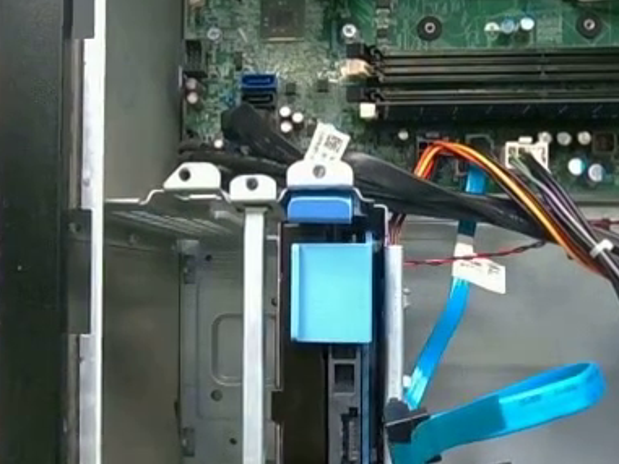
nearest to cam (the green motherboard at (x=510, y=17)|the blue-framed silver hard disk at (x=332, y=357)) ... The blue-framed silver hard disk.
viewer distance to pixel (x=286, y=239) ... 175 mm.
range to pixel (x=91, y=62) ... 168 mm.
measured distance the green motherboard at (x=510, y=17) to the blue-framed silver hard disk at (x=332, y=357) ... 215 mm.
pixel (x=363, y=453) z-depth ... 171 mm.
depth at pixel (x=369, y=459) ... 172 mm.
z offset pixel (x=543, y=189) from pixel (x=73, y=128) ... 93 mm.
